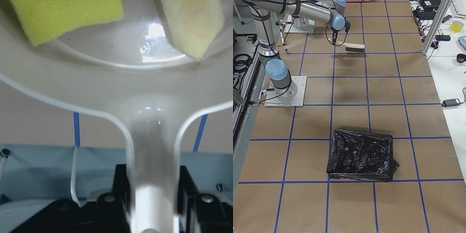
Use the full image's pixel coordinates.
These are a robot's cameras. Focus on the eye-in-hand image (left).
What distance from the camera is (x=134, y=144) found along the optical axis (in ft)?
0.463

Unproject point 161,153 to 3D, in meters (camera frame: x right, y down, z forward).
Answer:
(0.026, 0.021, 0.139)

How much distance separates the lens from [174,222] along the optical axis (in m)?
0.132

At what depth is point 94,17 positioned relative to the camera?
0.175m

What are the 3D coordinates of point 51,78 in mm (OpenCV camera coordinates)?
(-41, -24, 158)

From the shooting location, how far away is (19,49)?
0.164 m

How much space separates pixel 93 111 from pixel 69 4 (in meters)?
0.081

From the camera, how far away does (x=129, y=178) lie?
0.139 metres

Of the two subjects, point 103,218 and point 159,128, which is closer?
point 103,218

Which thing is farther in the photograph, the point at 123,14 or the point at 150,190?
the point at 123,14

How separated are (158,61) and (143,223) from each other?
11.5 cm

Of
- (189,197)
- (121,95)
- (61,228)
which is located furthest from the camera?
(121,95)

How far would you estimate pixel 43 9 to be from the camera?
16.9cm

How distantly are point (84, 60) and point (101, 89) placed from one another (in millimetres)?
33

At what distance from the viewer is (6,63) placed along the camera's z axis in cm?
14.6

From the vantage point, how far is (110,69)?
18.4cm

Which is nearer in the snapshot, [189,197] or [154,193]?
[189,197]

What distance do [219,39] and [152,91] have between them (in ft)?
0.210

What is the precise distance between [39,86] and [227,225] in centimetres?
11.9

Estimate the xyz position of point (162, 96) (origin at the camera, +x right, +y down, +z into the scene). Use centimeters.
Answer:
(3.0, -1.3, 15.9)

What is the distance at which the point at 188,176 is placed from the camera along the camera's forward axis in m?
0.133

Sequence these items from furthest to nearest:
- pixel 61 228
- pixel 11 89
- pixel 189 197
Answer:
1. pixel 11 89
2. pixel 189 197
3. pixel 61 228

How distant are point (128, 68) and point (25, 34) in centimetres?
7.5
